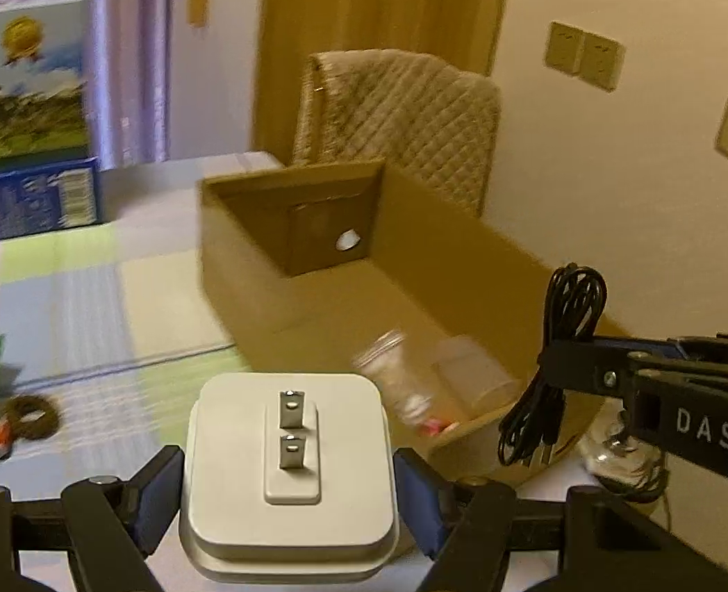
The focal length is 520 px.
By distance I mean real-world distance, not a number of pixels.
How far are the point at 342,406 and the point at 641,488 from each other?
0.619 m

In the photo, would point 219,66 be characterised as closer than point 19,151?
No

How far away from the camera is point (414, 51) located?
893mm

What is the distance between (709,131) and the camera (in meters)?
0.630

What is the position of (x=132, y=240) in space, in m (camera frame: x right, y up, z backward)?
(-0.277, 0.071, -0.579)

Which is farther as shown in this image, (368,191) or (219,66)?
(219,66)

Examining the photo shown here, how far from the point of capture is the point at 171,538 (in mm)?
295

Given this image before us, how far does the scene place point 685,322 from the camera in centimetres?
72.5

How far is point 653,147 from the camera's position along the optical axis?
28.59 inches

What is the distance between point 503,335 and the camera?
465mm

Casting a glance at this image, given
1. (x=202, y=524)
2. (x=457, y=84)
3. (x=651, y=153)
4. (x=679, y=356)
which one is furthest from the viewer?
(x=457, y=84)

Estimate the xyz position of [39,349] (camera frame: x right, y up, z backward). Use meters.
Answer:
(-0.295, -0.046, -0.405)

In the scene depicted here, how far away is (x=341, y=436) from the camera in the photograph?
13.8 centimetres

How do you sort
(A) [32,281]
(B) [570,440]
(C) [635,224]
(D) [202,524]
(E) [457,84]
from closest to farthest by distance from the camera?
(D) [202,524], (B) [570,440], (A) [32,281], (C) [635,224], (E) [457,84]

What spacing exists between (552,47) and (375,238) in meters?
0.587

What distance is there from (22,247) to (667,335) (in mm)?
964

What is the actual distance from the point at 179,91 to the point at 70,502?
4.664ft

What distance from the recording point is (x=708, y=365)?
0.398 ft

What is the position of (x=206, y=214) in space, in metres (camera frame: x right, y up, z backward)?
(-0.138, 0.074, -0.442)

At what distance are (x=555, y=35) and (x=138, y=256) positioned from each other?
2.672 ft

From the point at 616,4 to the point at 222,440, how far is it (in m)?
0.919

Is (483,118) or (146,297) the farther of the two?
(483,118)

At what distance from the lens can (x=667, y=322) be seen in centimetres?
75.7
